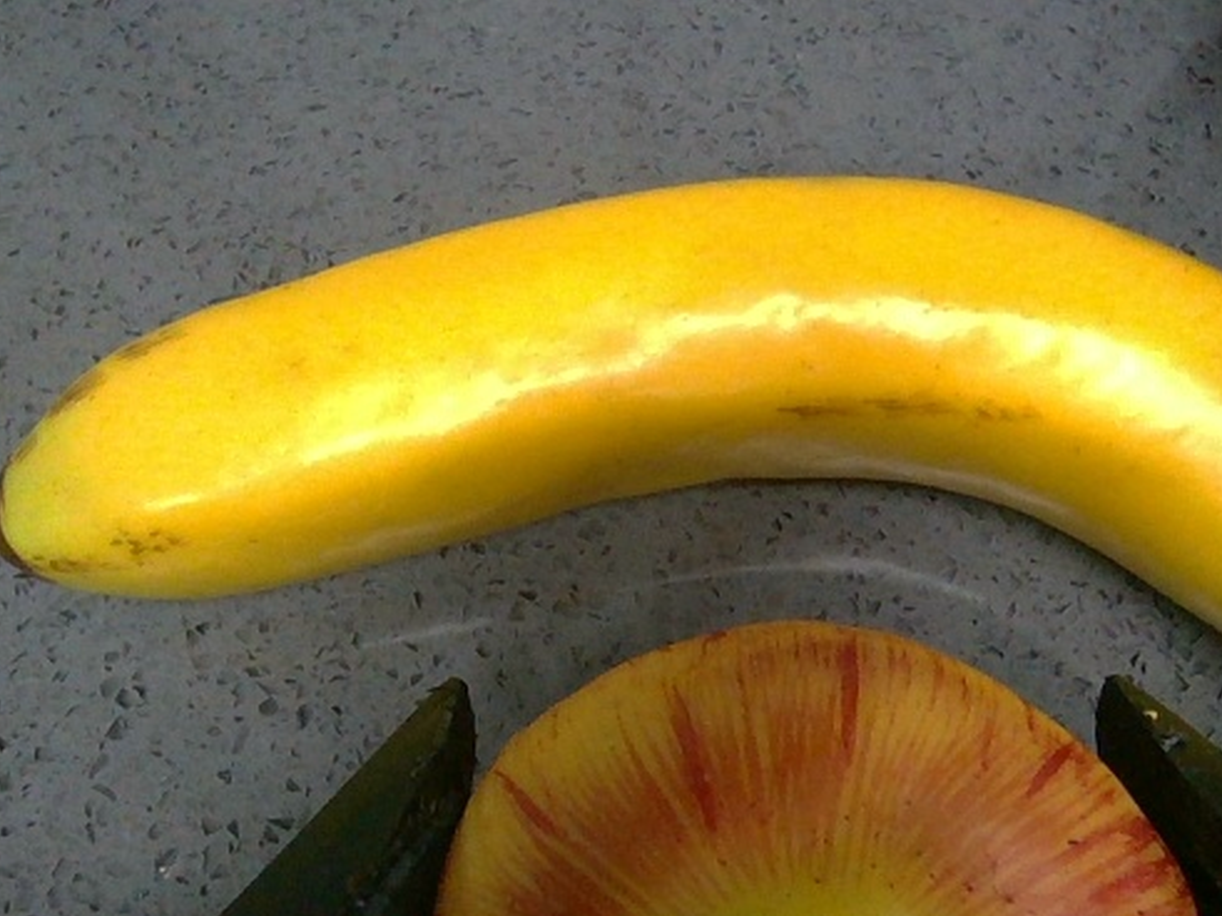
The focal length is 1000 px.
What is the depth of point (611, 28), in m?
0.193
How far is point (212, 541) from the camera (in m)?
0.119
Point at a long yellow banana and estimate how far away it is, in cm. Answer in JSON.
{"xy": [459, 387], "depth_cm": 11.9}
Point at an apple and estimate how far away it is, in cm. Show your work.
Pixel: (790, 842)
Edge pixels: (454, 847), (1163, 847)
Size in pixels = 1163 − 454 = 709 px
Physical size ≈ 5.3 cm
Depth = focal length × physical size / size in pixels = 1000 × 5.3 / 709 = 7.5 cm
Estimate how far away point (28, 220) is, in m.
0.172
